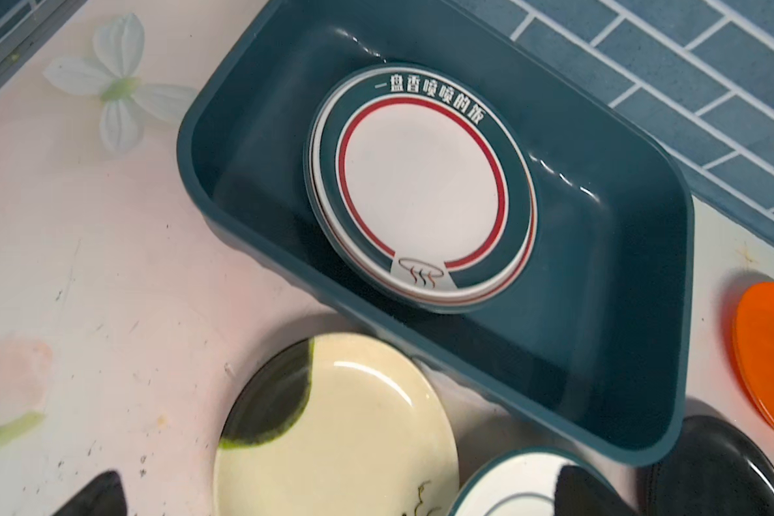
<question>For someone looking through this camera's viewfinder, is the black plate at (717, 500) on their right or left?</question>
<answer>right</answer>
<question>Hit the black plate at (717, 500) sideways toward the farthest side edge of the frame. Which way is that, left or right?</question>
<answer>left</answer>
